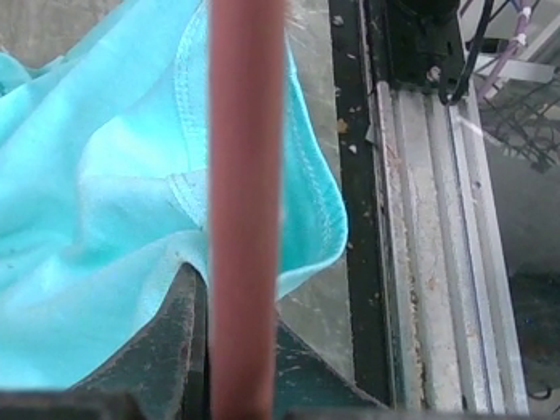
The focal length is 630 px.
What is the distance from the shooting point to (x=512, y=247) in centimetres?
52.2

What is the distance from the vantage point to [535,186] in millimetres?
576

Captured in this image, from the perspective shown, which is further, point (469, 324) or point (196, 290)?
point (469, 324)

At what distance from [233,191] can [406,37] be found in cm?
51.9

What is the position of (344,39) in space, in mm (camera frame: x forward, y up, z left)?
(566, 153, -57)

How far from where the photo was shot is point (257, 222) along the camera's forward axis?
63 mm

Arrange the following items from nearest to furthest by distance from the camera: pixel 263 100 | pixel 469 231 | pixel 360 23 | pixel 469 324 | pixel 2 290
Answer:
1. pixel 263 100
2. pixel 2 290
3. pixel 469 324
4. pixel 469 231
5. pixel 360 23

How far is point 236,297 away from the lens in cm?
6.6

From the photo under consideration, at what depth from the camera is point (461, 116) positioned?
53.7 cm

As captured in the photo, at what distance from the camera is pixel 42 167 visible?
0.32 m

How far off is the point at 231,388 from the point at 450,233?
438mm

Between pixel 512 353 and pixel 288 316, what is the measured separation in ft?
0.54

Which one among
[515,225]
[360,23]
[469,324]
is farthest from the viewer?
[360,23]

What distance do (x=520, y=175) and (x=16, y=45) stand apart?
1.447ft

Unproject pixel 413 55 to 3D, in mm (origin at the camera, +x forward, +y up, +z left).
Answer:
(540, 131, -112)

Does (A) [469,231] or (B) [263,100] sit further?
(A) [469,231]

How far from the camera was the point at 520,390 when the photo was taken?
1.462 ft

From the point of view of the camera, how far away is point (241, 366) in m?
0.07

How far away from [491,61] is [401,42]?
98 mm

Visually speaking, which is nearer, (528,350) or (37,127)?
(37,127)

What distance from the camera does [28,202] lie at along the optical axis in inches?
12.67

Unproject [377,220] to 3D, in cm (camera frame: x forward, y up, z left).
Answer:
(48.9, -0.8, -7.4)

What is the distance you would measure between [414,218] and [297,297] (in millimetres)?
116
